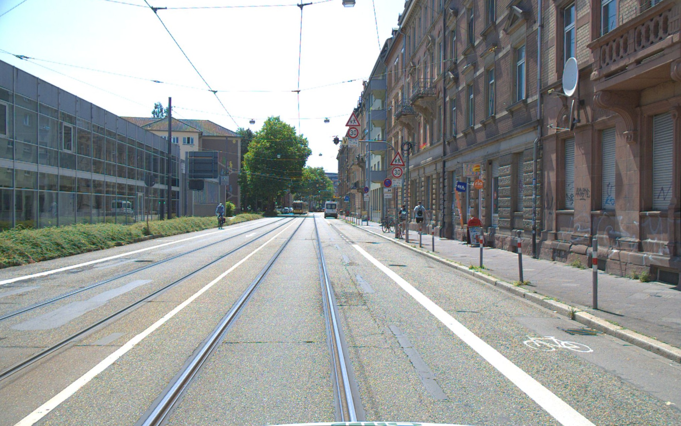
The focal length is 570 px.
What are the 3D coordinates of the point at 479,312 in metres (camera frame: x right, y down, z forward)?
(2.04, 1.49, 8.72)

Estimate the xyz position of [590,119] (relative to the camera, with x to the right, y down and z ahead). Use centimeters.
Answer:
(623, -219, 1462)

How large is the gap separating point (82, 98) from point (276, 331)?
95.8 feet

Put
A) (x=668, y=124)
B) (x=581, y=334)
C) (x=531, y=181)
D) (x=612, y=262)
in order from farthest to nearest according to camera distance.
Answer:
(x=531, y=181), (x=612, y=262), (x=668, y=124), (x=581, y=334)

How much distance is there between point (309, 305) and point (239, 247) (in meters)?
12.9

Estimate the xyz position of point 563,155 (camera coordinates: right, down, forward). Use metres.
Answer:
(6.27, -1.48, 16.51)

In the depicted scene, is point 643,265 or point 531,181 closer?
point 643,265

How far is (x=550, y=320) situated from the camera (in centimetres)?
848

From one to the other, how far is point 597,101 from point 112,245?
17.6 metres

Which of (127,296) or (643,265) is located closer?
(127,296)

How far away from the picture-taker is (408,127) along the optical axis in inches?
1614

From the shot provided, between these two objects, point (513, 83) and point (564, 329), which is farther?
point (513, 83)

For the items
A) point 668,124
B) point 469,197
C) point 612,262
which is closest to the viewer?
point 668,124

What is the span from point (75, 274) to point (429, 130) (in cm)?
2546

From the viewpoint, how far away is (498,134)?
21279mm

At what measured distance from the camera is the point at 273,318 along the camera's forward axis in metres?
7.94

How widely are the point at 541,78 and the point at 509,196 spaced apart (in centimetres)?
436

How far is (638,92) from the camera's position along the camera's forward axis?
489 inches

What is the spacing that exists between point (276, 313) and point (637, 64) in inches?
379

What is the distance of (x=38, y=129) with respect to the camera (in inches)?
1052

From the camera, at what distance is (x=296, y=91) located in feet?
69.5

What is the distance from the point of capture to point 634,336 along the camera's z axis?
721cm

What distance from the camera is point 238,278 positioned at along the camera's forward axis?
12.2 meters
